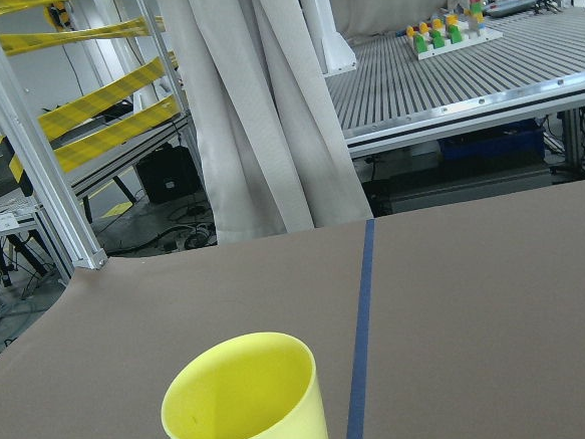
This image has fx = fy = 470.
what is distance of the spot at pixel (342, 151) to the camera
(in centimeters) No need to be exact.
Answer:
Approximately 106 cm
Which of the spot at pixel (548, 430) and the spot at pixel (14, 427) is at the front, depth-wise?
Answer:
The spot at pixel (548, 430)
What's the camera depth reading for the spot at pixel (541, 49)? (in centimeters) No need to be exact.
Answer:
Approximately 133 cm
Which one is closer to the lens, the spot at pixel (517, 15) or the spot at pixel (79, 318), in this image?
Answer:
The spot at pixel (79, 318)
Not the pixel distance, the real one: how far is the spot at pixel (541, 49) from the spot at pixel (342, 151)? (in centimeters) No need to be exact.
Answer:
Approximately 73 cm
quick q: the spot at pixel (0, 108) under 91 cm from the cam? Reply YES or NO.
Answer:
YES
